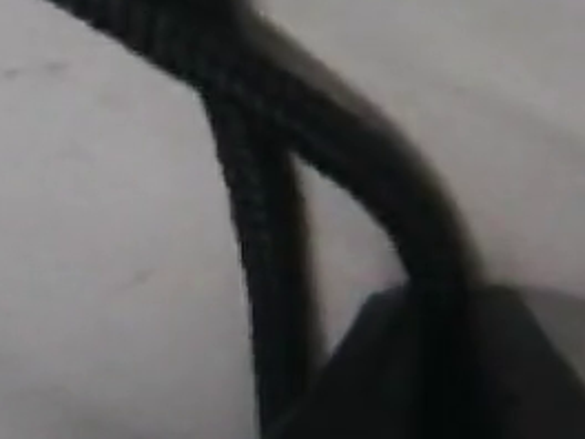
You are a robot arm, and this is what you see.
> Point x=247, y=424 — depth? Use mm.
Its depth is about 138 mm.
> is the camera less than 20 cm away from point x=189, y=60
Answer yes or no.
yes
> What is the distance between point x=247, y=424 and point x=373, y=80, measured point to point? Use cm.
~4.6 cm
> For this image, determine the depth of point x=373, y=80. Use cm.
Roughly 11.8 cm from the viewpoint.
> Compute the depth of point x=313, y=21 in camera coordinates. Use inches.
Looks like 4.6 in.
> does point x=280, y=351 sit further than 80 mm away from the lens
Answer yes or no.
yes
